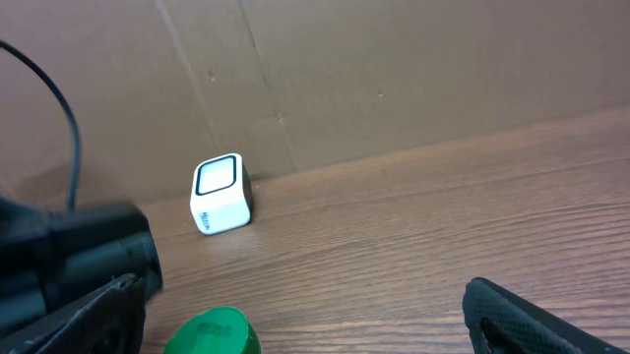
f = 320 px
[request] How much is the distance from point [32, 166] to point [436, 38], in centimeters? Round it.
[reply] around 91 cm
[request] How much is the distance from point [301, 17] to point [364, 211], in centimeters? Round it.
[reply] around 34 cm
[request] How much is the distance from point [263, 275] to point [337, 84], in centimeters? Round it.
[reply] around 36 cm
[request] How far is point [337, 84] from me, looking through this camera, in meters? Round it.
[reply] around 0.58 m
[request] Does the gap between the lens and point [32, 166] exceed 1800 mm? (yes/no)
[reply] no
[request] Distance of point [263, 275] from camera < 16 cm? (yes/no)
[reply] no
